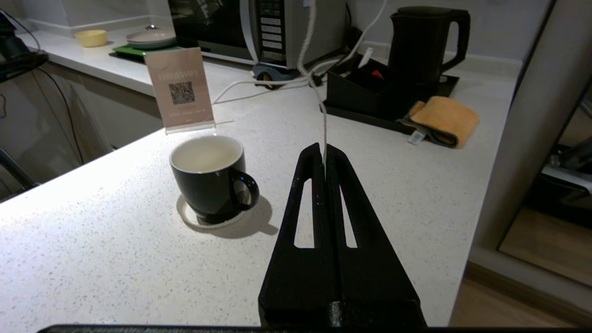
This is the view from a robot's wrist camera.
- further back: the point at (64, 33) or the point at (464, 314): point at (64, 33)
- camera-to-point at (505, 307) distance (cm): 119.0
- depth at the point at (539, 298) (cm): 113.7
- sensor-to-point at (471, 82) distance (cm): 80.3
- measured depth of the point at (34, 126) (cm): 135.2
- viewer distance to the point at (559, 269) (cm): 127.4
- true distance the point at (64, 33) to the point at (34, 126) (cm): 44.6
